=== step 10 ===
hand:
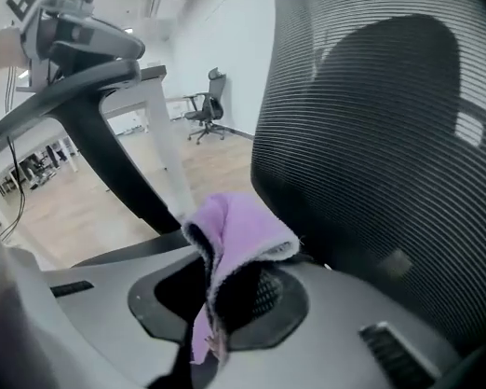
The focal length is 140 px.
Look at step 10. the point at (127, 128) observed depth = 10.9 ft
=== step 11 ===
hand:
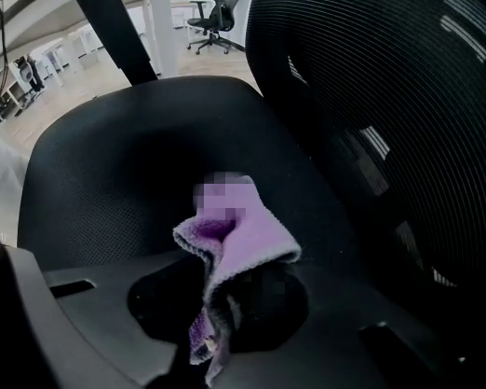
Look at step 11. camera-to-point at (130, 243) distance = 0.3 ft
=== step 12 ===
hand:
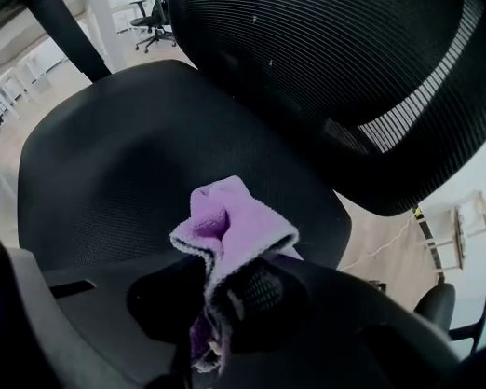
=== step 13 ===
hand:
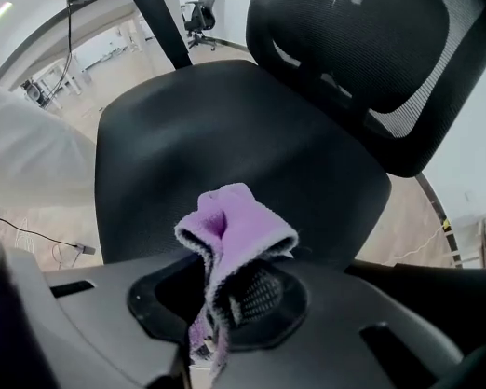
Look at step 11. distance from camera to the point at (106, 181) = 0.3 ft
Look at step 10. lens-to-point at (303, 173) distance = 0.5 ft
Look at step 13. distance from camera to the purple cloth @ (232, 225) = 0.3 ft
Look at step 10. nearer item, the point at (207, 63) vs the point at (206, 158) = The point at (206, 158)
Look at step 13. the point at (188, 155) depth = 0.6 ft
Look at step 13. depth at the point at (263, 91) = 0.8 ft
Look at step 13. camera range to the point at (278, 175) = 0.6 ft
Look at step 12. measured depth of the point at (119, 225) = 0.3 ft
